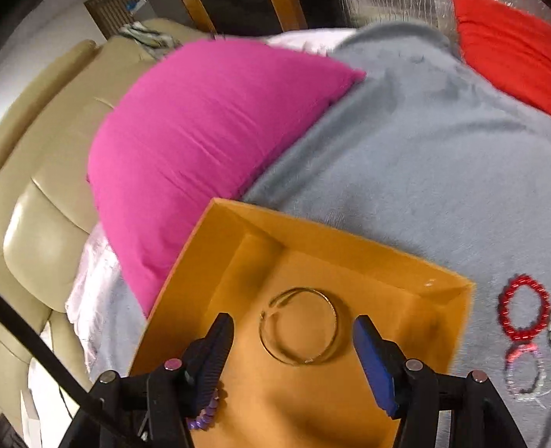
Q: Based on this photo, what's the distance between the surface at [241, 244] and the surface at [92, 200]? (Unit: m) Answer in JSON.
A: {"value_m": 0.405}
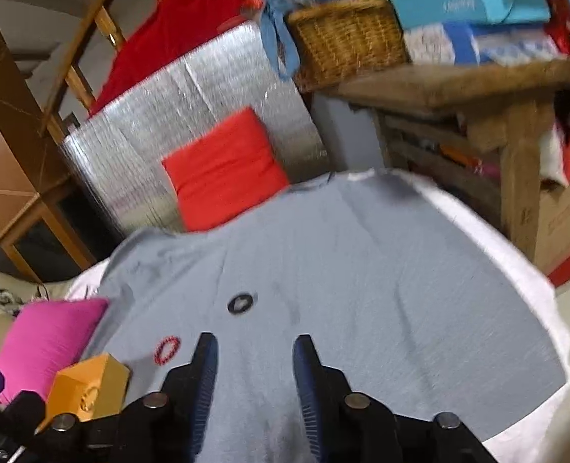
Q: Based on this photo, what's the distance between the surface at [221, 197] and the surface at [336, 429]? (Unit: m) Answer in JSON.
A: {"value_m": 1.037}
